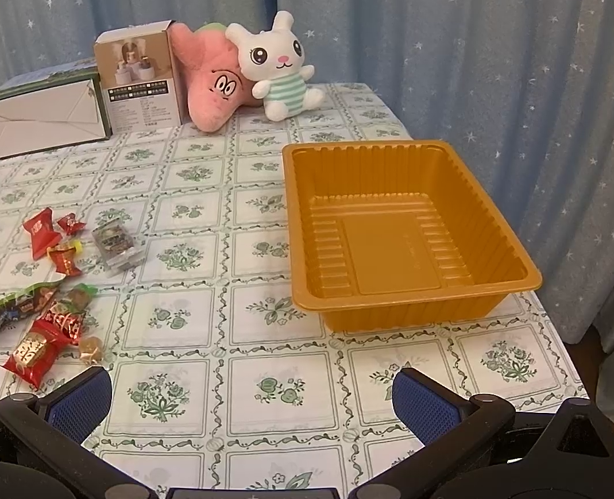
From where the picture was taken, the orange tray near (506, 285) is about 12.8 in away.
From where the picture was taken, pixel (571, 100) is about 34.7 in away.
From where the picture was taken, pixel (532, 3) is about 29.0 in away.
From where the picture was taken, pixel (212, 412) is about 12.3 in away.
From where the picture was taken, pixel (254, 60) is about 26.0 in away.
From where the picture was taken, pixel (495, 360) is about 13.7 in away.
